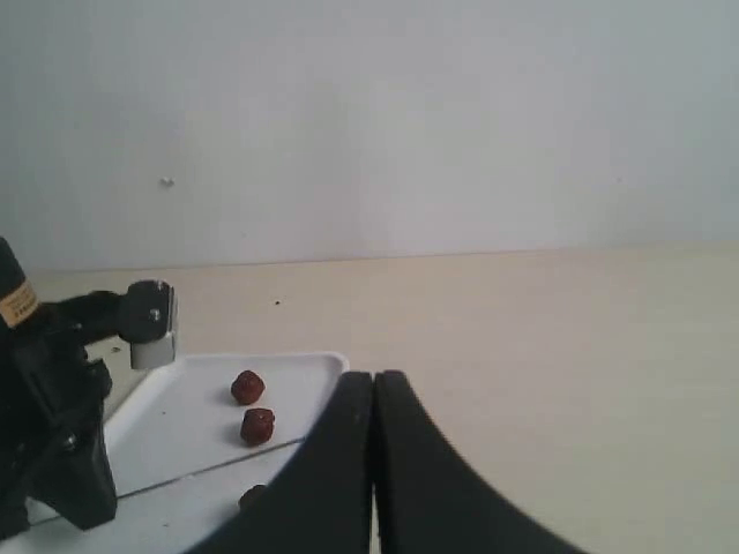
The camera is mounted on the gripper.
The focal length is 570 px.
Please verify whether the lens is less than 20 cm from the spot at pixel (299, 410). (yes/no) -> no
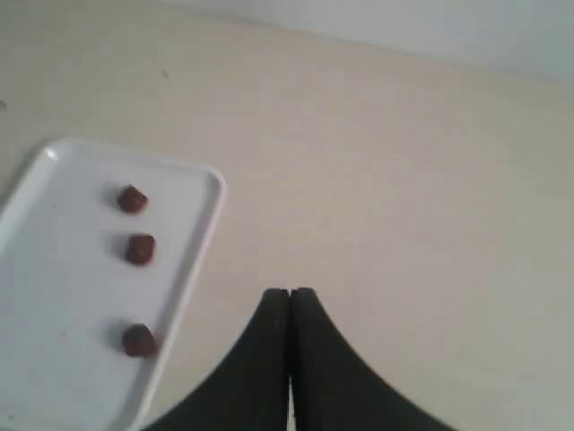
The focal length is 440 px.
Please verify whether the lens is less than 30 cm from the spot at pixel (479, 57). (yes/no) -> no
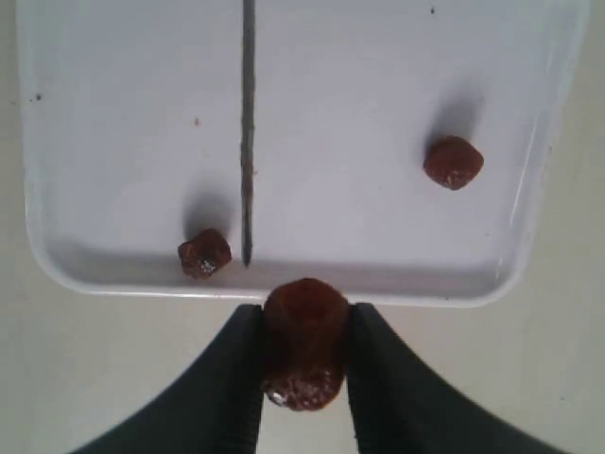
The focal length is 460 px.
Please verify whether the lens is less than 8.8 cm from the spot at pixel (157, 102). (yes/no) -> no
